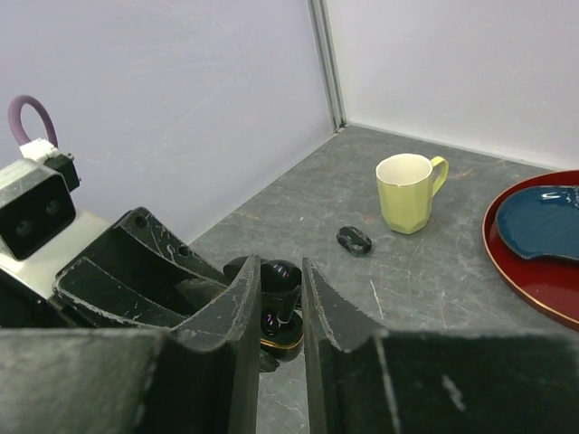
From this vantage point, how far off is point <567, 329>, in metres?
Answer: About 0.410 m.
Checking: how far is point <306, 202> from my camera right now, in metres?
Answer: About 0.715 m.
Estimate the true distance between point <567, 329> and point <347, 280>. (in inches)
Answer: About 10.8 in.
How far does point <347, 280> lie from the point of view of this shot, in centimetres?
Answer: About 54.4 cm.
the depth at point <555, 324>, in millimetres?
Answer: About 417 mm.
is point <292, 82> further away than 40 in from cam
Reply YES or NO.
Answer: NO.
